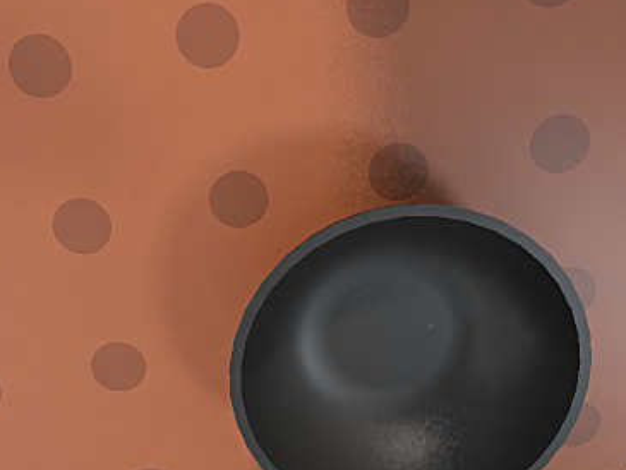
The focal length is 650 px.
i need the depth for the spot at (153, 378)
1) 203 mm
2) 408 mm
1)
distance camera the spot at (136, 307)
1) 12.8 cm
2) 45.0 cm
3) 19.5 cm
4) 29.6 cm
3)
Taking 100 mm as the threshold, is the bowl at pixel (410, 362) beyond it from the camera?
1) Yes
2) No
1)
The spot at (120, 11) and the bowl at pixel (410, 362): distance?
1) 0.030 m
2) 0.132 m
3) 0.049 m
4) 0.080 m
2)
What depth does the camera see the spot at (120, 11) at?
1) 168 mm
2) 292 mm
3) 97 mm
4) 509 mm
1)
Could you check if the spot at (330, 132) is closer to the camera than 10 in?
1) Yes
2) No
1)
